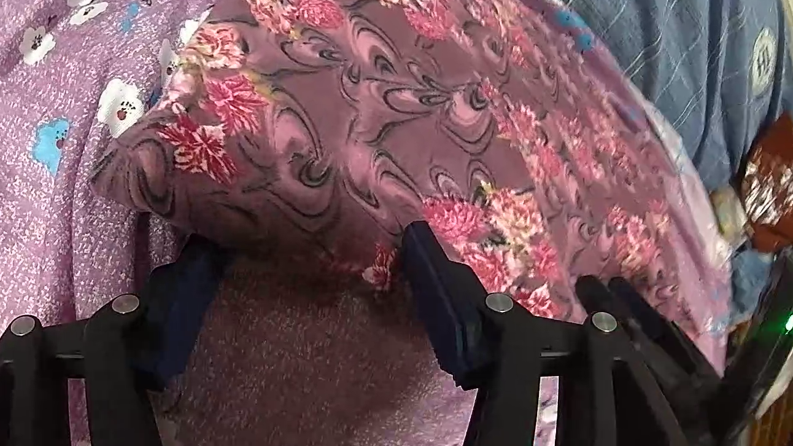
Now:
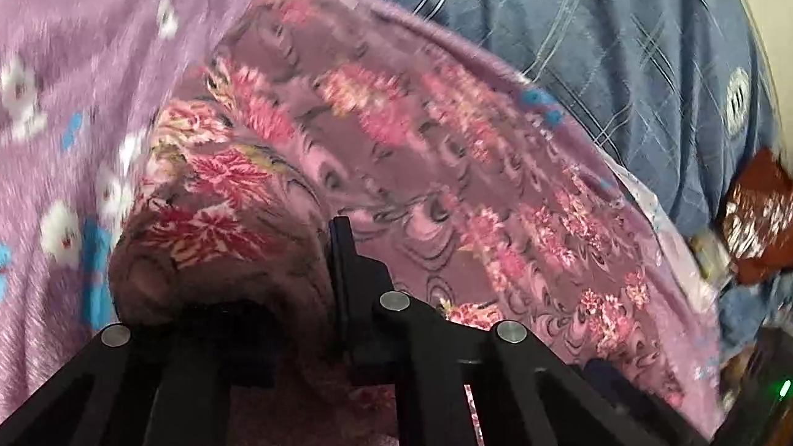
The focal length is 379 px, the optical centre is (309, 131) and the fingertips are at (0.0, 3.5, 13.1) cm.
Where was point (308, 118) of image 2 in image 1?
[357, 8]
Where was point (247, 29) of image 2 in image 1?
out of view
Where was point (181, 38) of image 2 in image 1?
out of view
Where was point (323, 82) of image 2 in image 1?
out of view
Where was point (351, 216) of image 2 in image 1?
[399, 95]
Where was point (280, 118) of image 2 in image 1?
[330, 7]
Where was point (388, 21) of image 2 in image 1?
out of view
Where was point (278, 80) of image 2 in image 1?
out of view
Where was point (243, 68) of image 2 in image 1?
out of view
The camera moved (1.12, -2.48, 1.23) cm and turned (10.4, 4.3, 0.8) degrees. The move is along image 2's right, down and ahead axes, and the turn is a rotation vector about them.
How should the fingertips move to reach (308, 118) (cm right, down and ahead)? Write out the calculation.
Same point in image 1: (357, 8)
Lens distortion: too large to triangulate
Estimated depth ≈ 17.2 cm
Right of the camera = (x - centre x) * depth / focal length = (308 - 309) * 17.2 / 379 = 0.0 cm
Down from the camera = (y - centre y) * depth / focal length = (118 - 131) * 17.2 / 379 = -0.6 cm
From the fingertips = (right, down, depth) - fingertips = (0.0, -0.6, 17.2) - (0.0, 3.5, 13.1) = (0.0, -4.1, 4.1) cm
Would closing now pinch that exact spot? no
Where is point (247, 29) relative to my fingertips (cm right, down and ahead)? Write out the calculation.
Same point in image 1: out of view, so can't triangulate
Estimated depth ≈ 20.2 cm
Right of the camera ≈ -3.4 cm
Down from the camera ≈ -5.7 cm
From the fingertips = (right, down, depth) - fingertips = (-3.4, -5.7, 20.2) - (0.0, 3.5, 13.1) = (-3.4, -9.2, 7.1) cm
Would closing now pinch that exact spot? no
